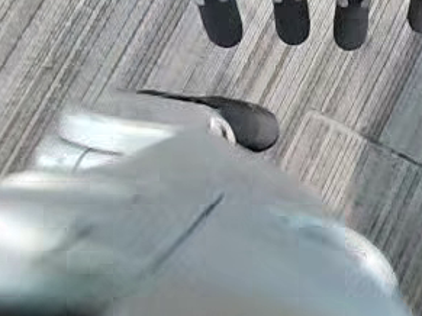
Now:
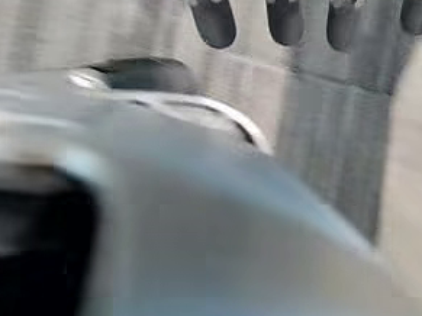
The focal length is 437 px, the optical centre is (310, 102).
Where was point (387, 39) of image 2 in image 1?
out of view
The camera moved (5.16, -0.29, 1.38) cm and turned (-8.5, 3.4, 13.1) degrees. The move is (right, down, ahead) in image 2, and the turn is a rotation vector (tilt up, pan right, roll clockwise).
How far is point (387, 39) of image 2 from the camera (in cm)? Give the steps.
Match in image 1: out of view, so can't triangulate
Estimated depth ≈ 60.2 cm
